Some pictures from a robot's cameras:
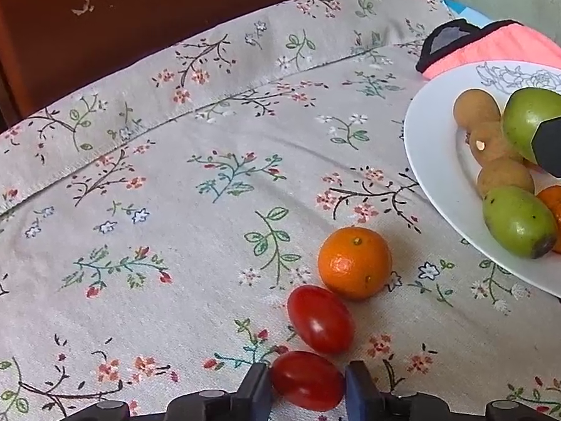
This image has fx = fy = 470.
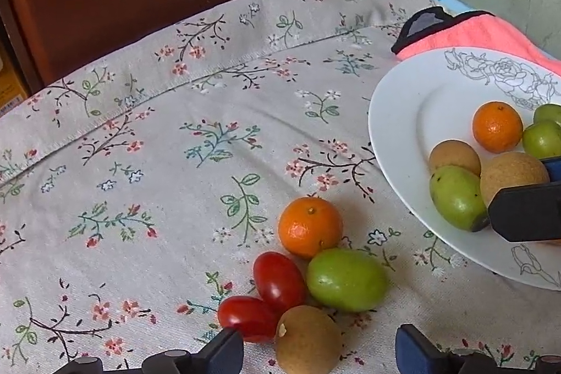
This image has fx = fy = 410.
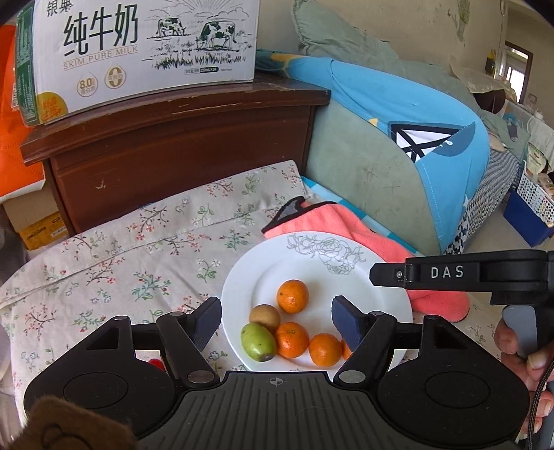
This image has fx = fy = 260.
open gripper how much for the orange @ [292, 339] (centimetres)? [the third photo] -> 2.9 centimetres
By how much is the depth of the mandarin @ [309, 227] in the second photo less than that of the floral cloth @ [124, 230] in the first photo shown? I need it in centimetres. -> 3.8 centimetres
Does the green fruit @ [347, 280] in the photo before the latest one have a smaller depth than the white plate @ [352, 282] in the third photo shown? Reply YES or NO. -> YES
